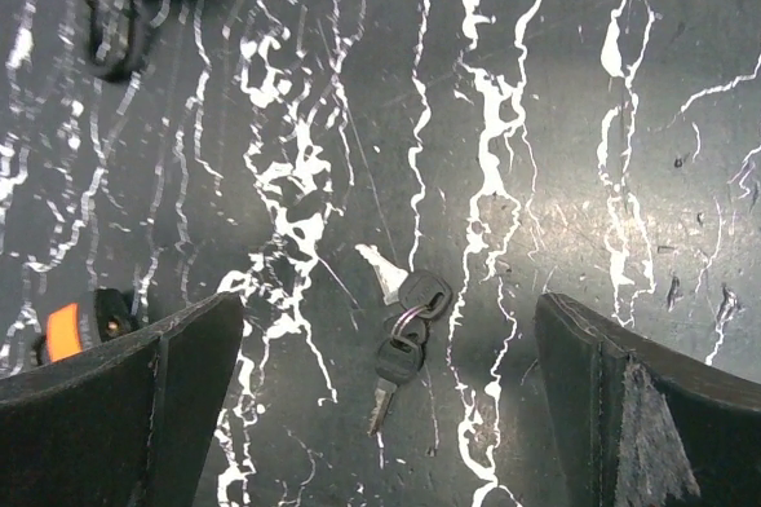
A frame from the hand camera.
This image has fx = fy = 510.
In which direction, leftward or rightward from the camera, would a sideways sweep of the padlock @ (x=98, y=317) bring it into contact with the black-headed key @ (x=427, y=291)? rightward
If the padlock were pushed toward the left edge of the photo, would it get horizontally farther from the black-headed key @ (x=427, y=291)? yes
